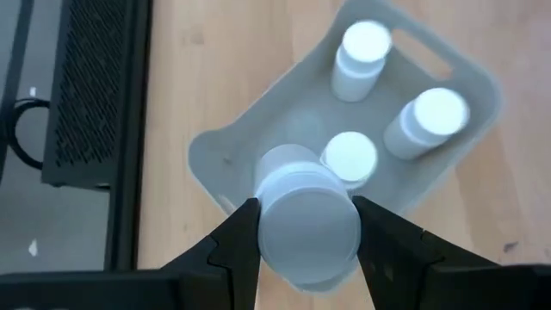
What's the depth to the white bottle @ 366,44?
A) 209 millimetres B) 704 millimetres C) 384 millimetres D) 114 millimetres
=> A) 209 millimetres
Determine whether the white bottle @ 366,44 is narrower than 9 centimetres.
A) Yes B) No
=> A) Yes
